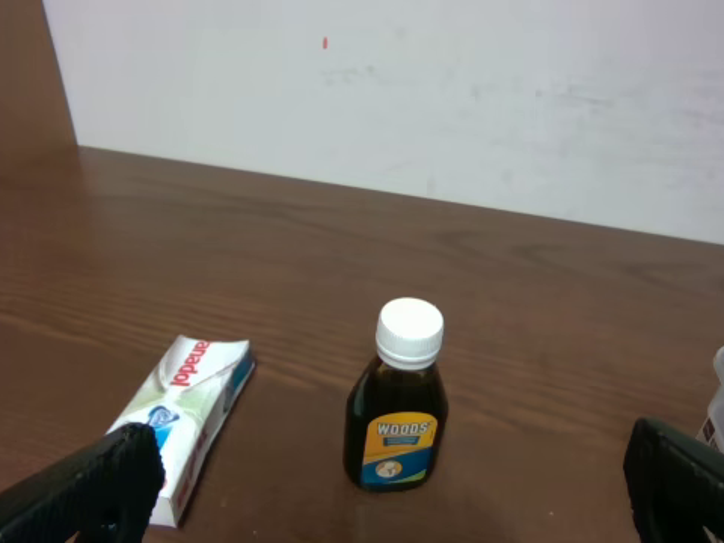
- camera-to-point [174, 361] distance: 30.5 centimeters
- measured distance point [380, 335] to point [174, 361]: 15.2 centimeters
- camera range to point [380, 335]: 22.1 centimeters
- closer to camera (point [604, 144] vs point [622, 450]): point [622, 450]
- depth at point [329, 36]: 54.0 centimeters
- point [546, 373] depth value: 35.5 centimeters
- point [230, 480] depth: 26.9 centimeters
